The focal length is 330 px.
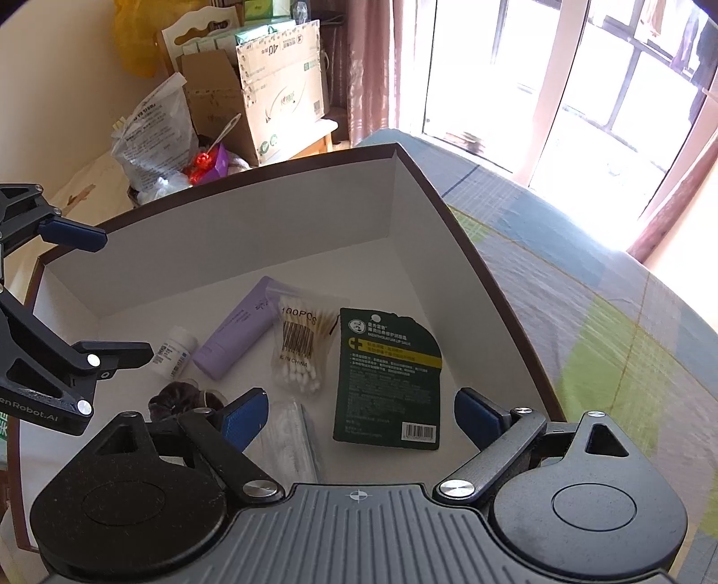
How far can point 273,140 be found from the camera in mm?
975

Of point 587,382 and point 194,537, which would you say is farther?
point 587,382

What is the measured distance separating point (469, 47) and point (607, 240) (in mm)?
1372

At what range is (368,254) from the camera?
13.31 inches

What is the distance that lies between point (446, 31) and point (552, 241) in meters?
1.426

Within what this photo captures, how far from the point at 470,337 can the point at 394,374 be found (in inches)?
2.54

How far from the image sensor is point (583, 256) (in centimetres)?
34.9

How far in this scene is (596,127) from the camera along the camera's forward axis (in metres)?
1.090

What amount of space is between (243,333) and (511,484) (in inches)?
9.91

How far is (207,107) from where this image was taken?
833 millimetres

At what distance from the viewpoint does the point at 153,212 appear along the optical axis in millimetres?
228

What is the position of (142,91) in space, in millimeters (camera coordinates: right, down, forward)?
(-921, -880, 1028)

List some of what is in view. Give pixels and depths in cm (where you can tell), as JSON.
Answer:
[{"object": "small white bottle", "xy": [173, 351], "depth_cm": 25.4}, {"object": "dark scrunchie", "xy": [175, 400], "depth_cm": 22.5}, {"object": "clear plastic pack", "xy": [292, 445]}, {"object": "purple tube", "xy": [238, 333], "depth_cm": 26.9}, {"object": "dark green packet", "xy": [388, 378], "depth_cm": 24.4}, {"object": "checked cloth", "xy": [606, 337], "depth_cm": 28.7}]

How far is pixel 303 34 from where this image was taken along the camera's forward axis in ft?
2.723

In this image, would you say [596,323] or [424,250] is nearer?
[424,250]

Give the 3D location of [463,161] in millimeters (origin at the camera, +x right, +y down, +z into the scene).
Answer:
(149, -189, 441)

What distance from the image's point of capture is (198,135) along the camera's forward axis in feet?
2.993

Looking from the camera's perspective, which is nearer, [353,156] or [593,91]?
[353,156]
